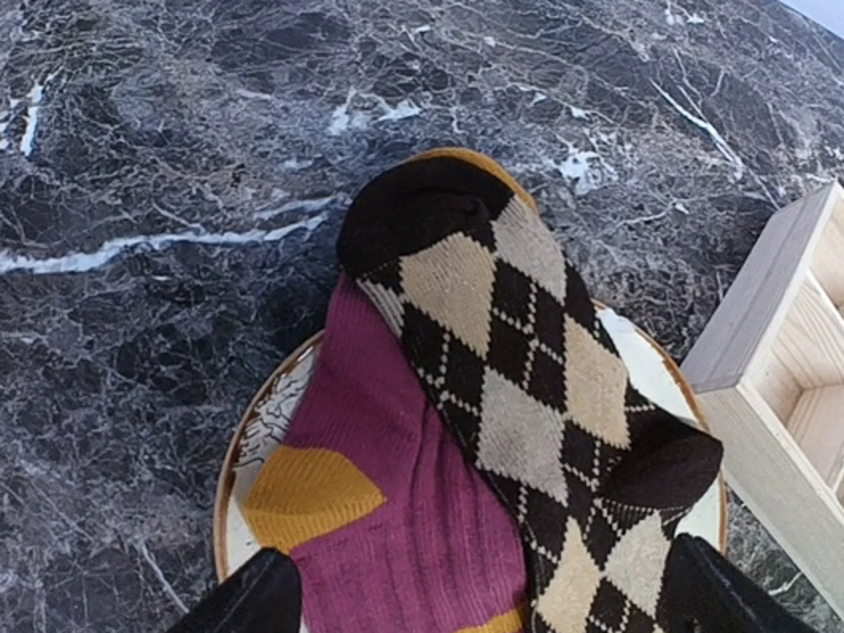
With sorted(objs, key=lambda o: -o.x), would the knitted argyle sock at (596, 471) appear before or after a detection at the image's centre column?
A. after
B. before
B.

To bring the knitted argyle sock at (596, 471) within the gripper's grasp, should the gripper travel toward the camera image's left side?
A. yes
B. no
B.

